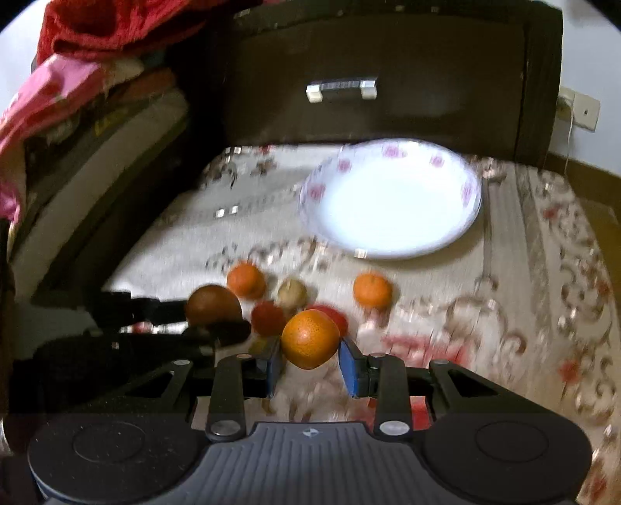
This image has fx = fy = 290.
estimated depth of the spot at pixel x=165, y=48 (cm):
30.1
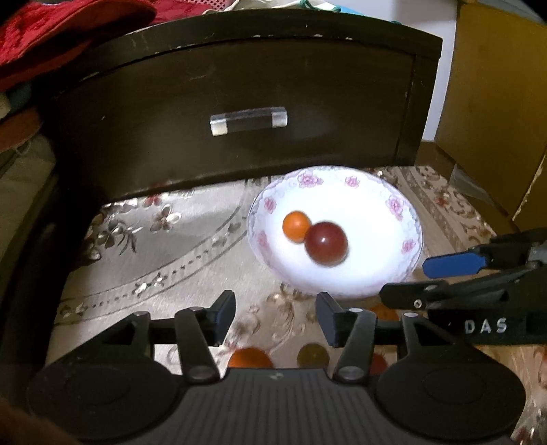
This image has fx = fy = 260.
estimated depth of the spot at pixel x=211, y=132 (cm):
28.3
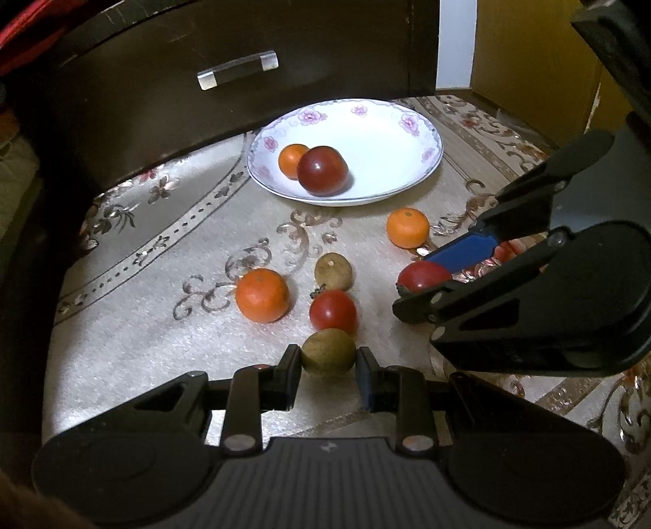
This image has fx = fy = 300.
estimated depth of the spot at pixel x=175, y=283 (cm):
21.9
